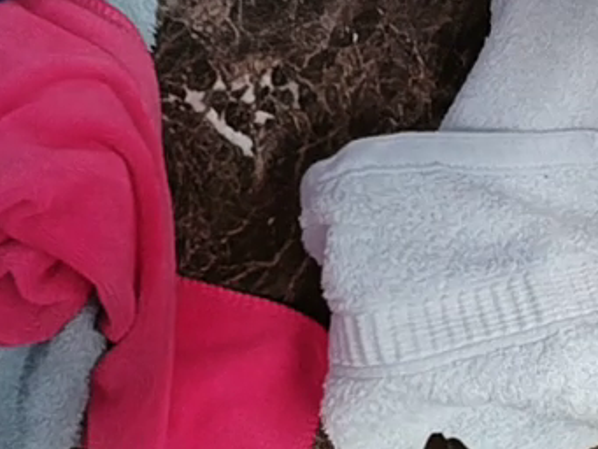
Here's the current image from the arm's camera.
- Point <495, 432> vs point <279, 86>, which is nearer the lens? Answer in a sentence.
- Pretty sure it's point <495, 432>.
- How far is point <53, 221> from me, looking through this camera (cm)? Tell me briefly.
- About 16.9 cm.
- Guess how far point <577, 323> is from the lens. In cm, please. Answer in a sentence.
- The depth is 18.4 cm.
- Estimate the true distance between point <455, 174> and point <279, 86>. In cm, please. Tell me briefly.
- About 8.3 cm apart.
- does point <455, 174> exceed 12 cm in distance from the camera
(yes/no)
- Yes
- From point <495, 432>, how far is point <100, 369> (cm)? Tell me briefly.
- Roughly 13.9 cm in a straight line.
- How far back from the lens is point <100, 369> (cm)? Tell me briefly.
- Roughly 19.4 cm from the viewpoint.
